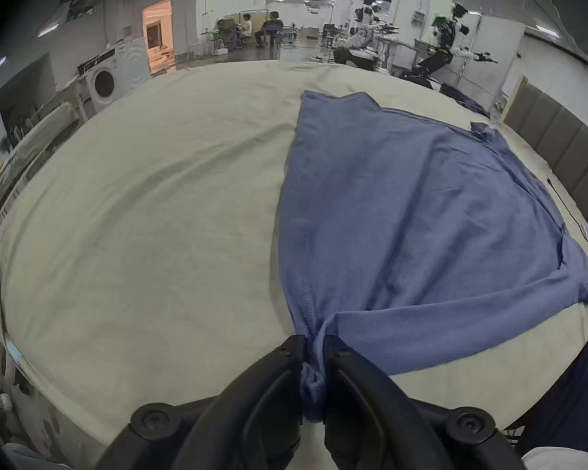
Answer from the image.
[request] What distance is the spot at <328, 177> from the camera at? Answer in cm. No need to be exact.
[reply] 21 centimeters.
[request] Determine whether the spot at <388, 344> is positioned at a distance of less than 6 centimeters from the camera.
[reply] No
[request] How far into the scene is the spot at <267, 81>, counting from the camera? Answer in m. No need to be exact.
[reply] It's roughly 0.40 meters from the lens.
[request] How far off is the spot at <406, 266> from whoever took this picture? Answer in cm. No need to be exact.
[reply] That's 16 centimeters.
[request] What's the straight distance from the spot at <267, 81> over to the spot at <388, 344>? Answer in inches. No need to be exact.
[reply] I'd say 20 inches.
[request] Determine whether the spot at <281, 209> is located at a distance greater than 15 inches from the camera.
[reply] No
